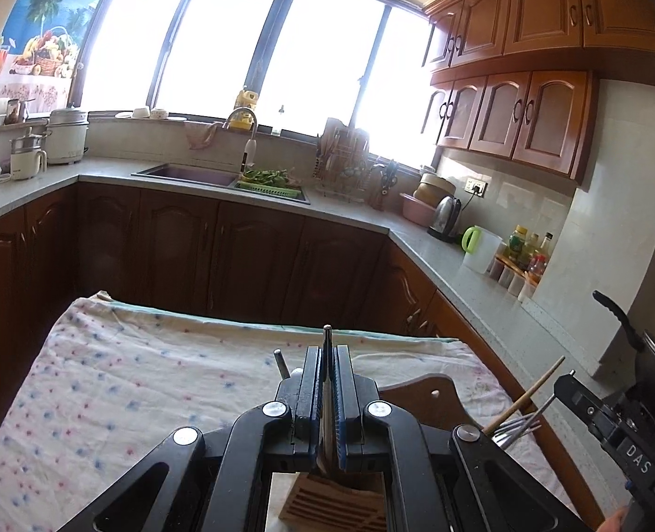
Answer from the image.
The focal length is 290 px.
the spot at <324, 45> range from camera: 56.6 inches
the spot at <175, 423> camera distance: 10.0 inches
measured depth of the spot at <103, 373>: 10.5 inches
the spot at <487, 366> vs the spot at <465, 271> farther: The spot at <465, 271>
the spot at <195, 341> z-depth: 15.2 inches
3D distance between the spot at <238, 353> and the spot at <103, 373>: 7.9 inches
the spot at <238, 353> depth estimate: 15.4 inches
